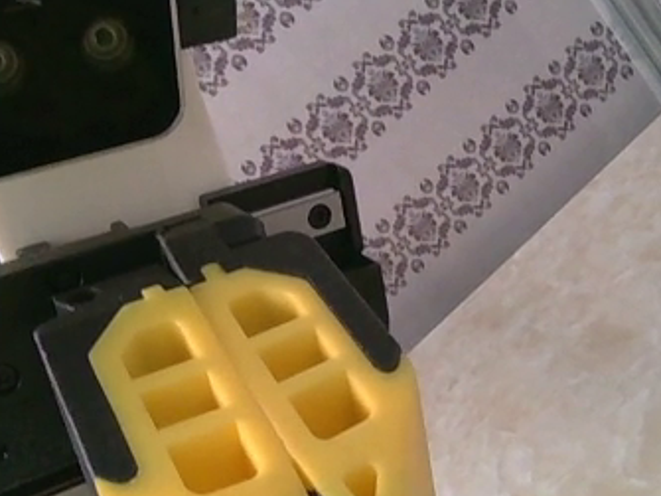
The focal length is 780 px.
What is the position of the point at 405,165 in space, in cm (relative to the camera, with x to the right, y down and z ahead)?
(7.5, -8.2, 77.9)

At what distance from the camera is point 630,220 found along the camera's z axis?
2.138ft

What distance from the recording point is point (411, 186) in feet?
2.572

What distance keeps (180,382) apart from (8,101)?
0.185 feet

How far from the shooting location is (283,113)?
748 mm

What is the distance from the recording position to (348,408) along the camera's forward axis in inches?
4.76

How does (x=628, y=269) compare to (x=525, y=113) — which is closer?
(x=628, y=269)

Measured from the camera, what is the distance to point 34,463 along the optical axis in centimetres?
15.5

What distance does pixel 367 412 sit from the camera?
11.8 centimetres

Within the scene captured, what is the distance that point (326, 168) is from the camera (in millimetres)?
183

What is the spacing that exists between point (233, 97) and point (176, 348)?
0.630 meters

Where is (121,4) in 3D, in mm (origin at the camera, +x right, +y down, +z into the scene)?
(-35, -41, 132)

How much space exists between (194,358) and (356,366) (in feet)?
0.085

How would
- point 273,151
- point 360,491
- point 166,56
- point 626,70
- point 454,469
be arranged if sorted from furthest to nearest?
1. point 626,70
2. point 273,151
3. point 454,469
4. point 166,56
5. point 360,491

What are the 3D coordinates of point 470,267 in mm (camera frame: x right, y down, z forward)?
(147, 21, 809)

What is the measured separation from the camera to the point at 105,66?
0.138 meters

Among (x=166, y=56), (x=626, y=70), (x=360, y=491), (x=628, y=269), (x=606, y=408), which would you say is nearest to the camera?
(x=360, y=491)

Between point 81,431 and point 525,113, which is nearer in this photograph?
point 81,431

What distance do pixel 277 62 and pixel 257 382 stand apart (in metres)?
0.650

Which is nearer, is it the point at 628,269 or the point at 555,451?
the point at 555,451

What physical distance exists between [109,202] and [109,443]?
0.059 meters

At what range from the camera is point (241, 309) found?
134mm

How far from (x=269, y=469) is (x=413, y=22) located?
2.297ft
